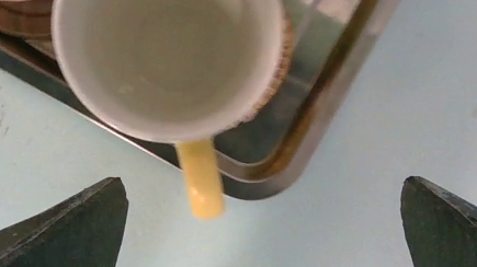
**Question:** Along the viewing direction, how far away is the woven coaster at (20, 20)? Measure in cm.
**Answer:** 25.3

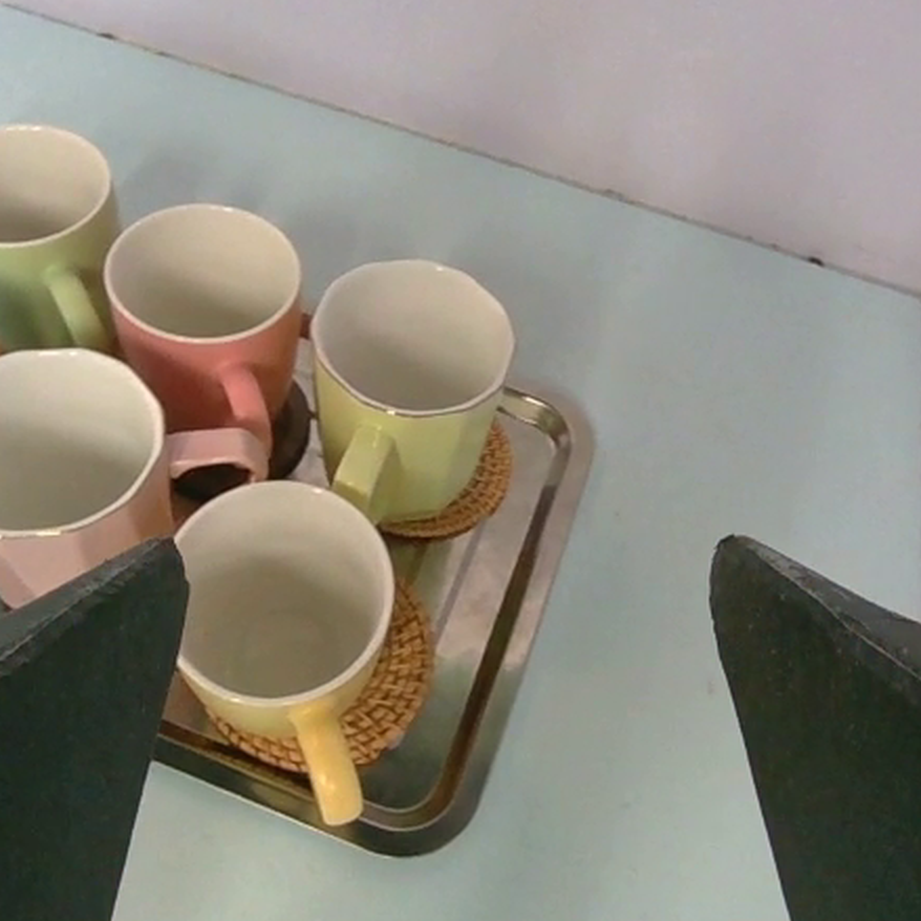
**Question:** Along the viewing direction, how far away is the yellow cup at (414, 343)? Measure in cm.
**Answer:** 39.7

